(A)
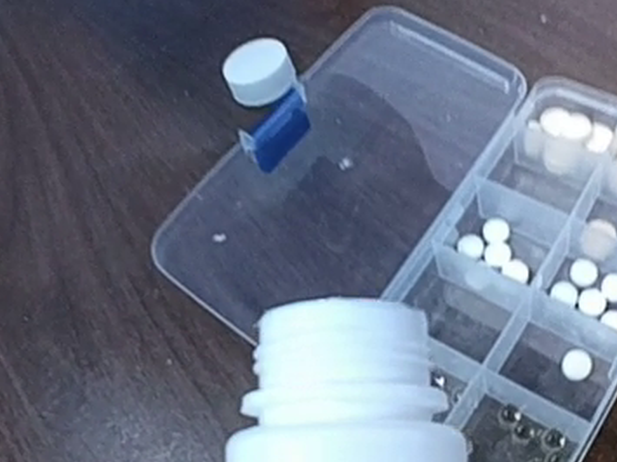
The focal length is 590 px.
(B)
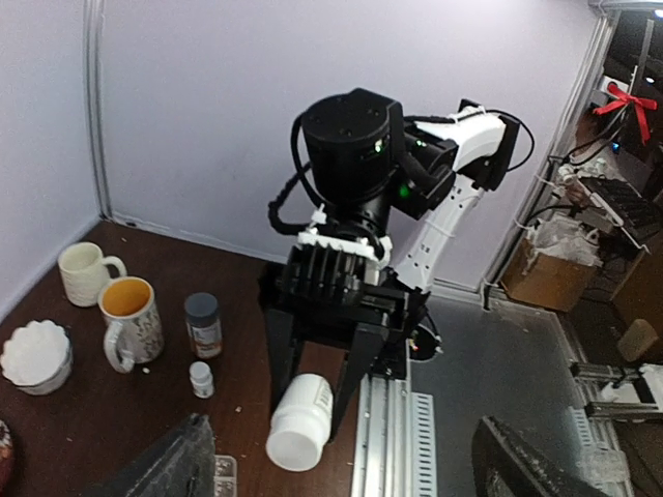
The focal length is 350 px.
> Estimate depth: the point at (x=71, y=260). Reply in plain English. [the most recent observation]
Maybe 0.534 meters.
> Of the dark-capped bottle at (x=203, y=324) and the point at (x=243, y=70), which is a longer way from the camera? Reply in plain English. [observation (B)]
The point at (x=243, y=70) is more distant.
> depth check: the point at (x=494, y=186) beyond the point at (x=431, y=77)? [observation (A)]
No
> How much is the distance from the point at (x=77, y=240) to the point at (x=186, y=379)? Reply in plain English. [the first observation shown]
That's roughly 0.086 meters.
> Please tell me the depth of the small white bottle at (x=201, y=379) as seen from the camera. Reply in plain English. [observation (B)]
Around 0.452 meters.
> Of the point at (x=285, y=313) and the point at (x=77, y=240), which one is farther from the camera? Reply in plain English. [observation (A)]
The farther one is the point at (x=77, y=240).
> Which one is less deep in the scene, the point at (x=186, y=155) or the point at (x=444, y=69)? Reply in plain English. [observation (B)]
The point at (x=444, y=69) is closest.
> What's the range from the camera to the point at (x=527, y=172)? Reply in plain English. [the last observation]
That's 0.652 meters.
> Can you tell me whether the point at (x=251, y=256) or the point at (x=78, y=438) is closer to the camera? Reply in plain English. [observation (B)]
I'd say the point at (x=78, y=438).
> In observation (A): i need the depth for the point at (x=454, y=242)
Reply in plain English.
0.175 meters, roughly.
